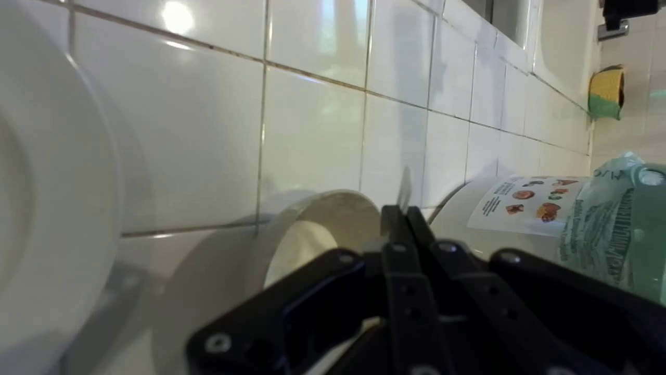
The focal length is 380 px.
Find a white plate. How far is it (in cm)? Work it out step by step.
Pixel: (59, 167)
Edges: (59, 51), (59, 355)
Size in the image = 355 - 51 = 304 px
Physical size ≈ 13.3 cm
Distance from the camera = focal length · physical size / size in the image = 380 · 13.3 / 304 = 16.6 cm
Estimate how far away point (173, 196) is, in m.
0.224
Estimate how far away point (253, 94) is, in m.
0.257
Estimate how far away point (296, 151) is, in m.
0.292
